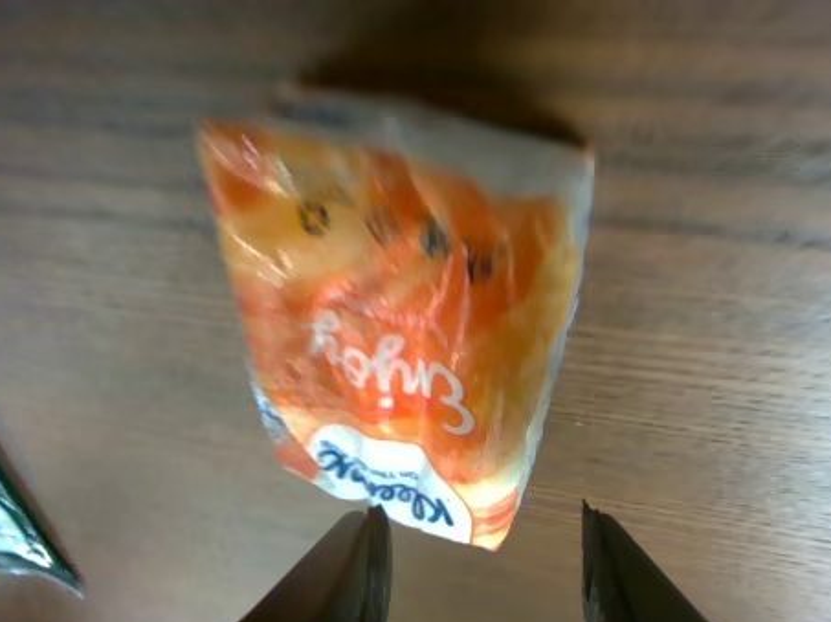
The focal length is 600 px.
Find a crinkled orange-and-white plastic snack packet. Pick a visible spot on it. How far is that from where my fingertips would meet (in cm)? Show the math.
Where the fingertips would meet: at (470, 546), depth ≈ 9.5 cm
Crinkled orange-and-white plastic snack packet: at (400, 211), depth ≈ 7.8 cm
Ahead = object depth - fingertip depth = 7.8 - 9.5 = -1.7 cm
Right of the fingertips ≈ -0.9 cm
Down from the fingertips ≈ -5.0 cm
Distance = √(ahead² + right² + down²) = √((-1.7)² + (-0.9)² + (-5.0)²) = 5.4 cm
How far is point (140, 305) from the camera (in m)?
0.14
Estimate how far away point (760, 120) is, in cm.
8.0
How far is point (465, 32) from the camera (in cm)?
8.3
